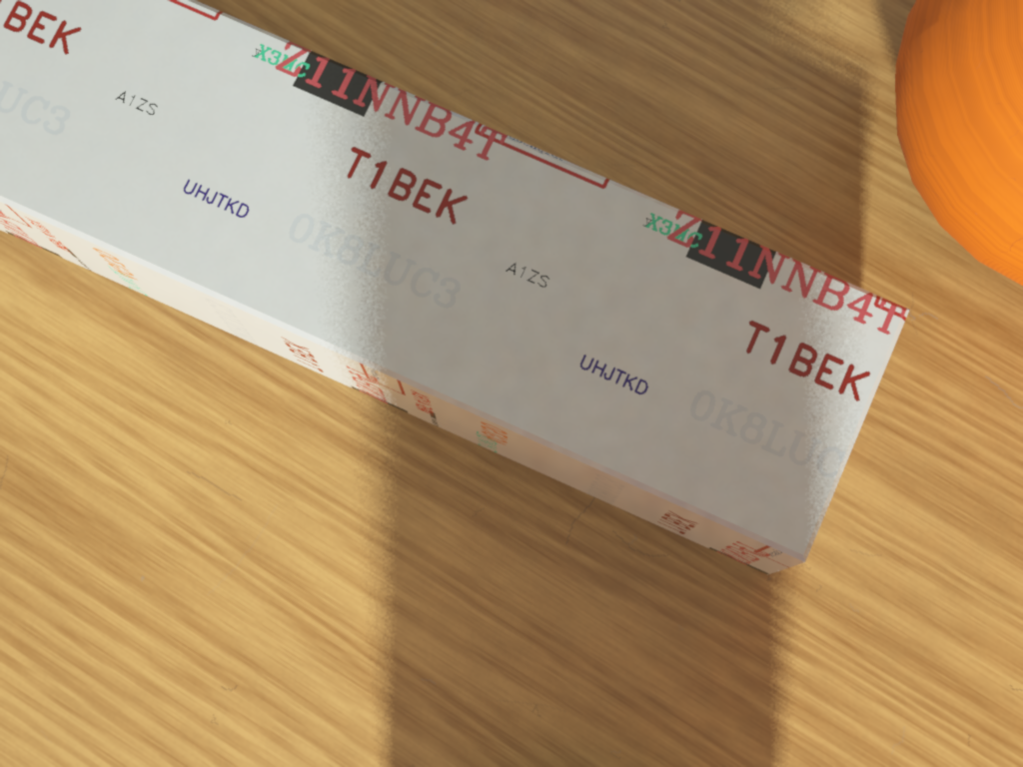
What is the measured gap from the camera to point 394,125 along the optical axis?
23.8 centimetres

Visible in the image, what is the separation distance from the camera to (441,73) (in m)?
0.28

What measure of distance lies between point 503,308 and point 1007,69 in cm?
8.4

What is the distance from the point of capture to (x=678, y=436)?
0.23m

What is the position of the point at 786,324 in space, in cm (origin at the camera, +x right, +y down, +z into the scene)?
(4.3, -0.9, 23.2)

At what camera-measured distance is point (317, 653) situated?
25.6cm

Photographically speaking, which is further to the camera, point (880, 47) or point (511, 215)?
point (880, 47)

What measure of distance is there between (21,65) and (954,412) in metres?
0.17

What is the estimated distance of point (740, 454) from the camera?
0.23m

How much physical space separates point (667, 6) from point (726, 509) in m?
0.10

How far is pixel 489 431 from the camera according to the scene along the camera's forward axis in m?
0.24

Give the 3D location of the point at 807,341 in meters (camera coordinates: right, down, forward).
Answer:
(0.047, -0.007, 0.231)

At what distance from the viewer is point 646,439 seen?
228mm

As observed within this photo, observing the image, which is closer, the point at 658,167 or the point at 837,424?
the point at 837,424

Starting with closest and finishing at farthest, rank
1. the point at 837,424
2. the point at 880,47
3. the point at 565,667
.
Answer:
the point at 837,424
the point at 565,667
the point at 880,47

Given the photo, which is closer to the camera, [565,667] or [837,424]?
[837,424]

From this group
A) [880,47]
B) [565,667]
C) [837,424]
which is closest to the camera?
[837,424]

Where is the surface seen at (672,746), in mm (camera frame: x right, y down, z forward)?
(28, 62, 253)

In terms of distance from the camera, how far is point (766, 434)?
0.23m

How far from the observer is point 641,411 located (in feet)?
0.75

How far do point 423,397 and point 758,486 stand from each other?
0.06m

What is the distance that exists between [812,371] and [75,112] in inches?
4.92
